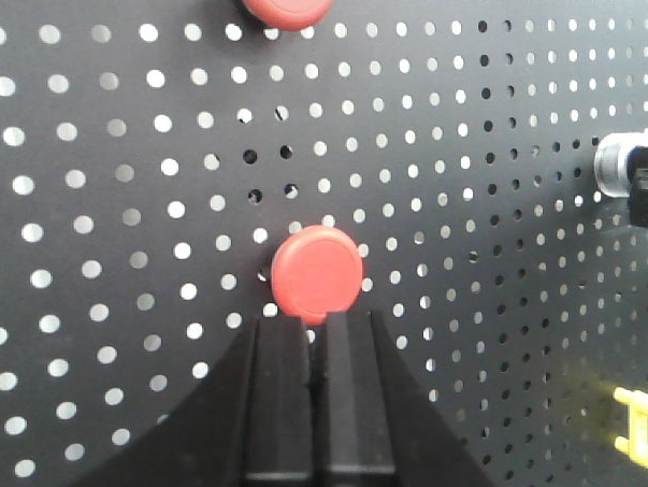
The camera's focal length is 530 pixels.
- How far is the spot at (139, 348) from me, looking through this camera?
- about 20.1 centimeters
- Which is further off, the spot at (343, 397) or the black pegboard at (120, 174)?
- the black pegboard at (120, 174)
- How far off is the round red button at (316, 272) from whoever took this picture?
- about 21.0 centimeters
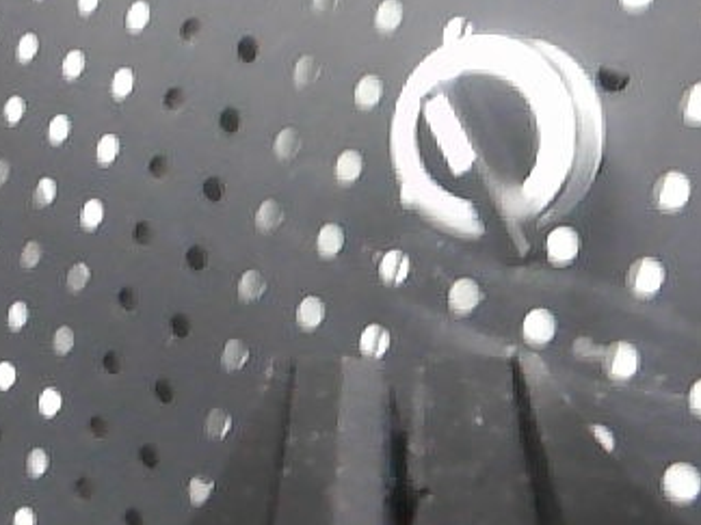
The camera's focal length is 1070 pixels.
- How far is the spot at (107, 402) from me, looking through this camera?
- about 27.0 centimeters
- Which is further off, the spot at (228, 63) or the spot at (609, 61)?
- the spot at (228, 63)
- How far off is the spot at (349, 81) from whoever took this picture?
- about 22.3 centimeters
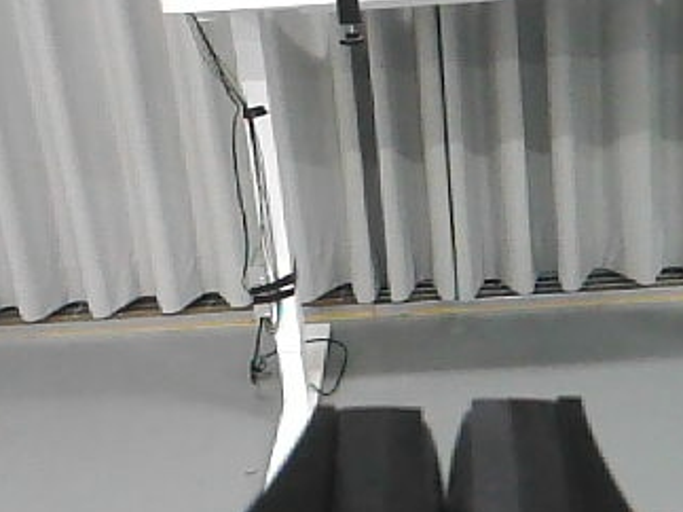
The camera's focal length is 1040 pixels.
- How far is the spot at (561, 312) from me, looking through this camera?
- about 227.6 centimeters
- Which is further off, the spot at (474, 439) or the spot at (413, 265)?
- the spot at (413, 265)
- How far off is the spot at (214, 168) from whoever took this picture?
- about 230.3 centimeters
